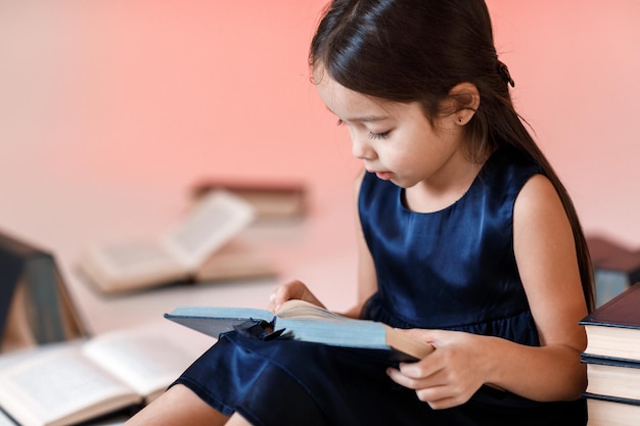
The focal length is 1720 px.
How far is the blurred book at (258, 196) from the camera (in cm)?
305.5
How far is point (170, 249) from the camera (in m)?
2.46
